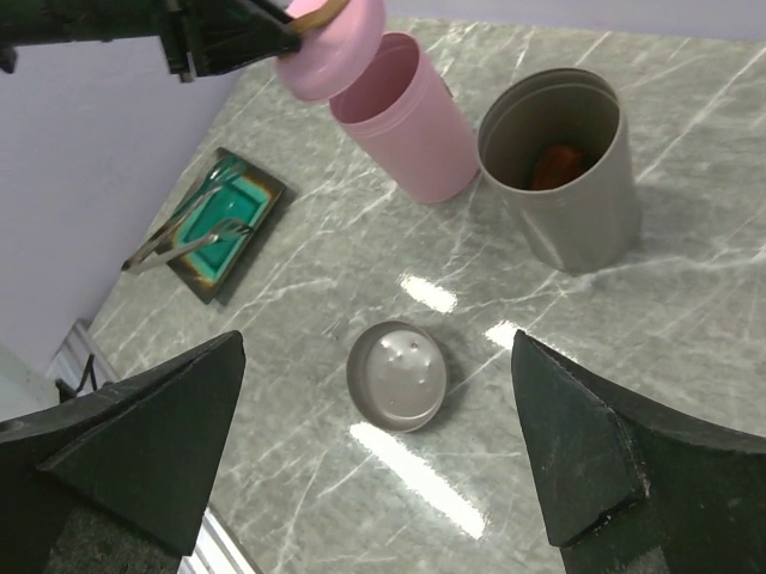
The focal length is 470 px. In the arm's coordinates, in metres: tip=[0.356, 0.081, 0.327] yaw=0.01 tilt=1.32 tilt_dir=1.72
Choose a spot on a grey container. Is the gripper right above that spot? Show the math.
Grey container: at (581, 226)
Where the gripper would land: (569, 432)
Offset right in the picture ~ 0.046 m
Offset up in the picture ~ 0.140 m
Picture right, in the arm's axes = (cos(yaw), sin(yaw)) = (cos(0.01), sin(0.01)) = (1.000, 0.010)
Picture up, in the arm's axes = (-sin(yaw), cos(yaw)) = (-0.010, 1.000)
Move = offset right * picture right + offset up * picture up = 0.046 * (1.000, 0.010) + 0.140 * (-0.010, 1.000) = (0.045, 0.140) m
Goal = tip + move = (0.356, 0.081) + (0.045, 0.140) = (0.401, 0.221) m
Length of the move = sqrt(0.045**2 + 0.140**2) = 0.147 m
Lined up (within 0.02 m)? 0.147 >= 0.02, so no
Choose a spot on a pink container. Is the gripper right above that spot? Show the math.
Pink container: at (400, 113)
Where the gripper would land: (569, 432)
Offset right in the picture ~ -0.082 m
Offset up in the picture ~ 0.271 m
Picture right, in the arm's axes = (cos(yaw), sin(yaw)) = (cos(0.01), sin(0.01)) = (1.000, 0.010)
Picture up, in the arm's axes = (-sin(yaw), cos(yaw)) = (-0.010, 1.000)
Move = offset right * picture right + offset up * picture up = -0.082 * (1.000, 0.010) + 0.271 * (-0.010, 1.000) = (-0.085, 0.270) m
Goal = tip + move = (0.356, 0.081) + (-0.085, 0.270) = (0.271, 0.351) m
Length of the move = sqrt((-0.085)**2 + 0.270**2) = 0.283 m
Lined up (within 0.02 m)? 0.283 >= 0.02, so no
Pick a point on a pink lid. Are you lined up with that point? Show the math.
Pink lid: at (336, 53)
Where the gripper would land: (569, 432)
Offset right in the picture ~ -0.090 m
Offset up in the picture ~ 0.264 m
Picture right, in the arm's axes = (cos(yaw), sin(yaw)) = (cos(0.01), sin(0.01)) = (1.000, 0.010)
Picture up, in the arm's axes = (-sin(yaw), cos(yaw)) = (-0.010, 1.000)
Move = offset right * picture right + offset up * picture up = -0.090 * (1.000, 0.010) + 0.264 * (-0.010, 1.000) = (-0.093, 0.263) m
Goal = tip + move = (0.356, 0.081) + (-0.093, 0.263) = (0.263, 0.344) m
Length of the move = sqrt((-0.093)**2 + 0.263**2) = 0.279 m
Lined up (within 0.02 m)? 0.279 >= 0.02, so no
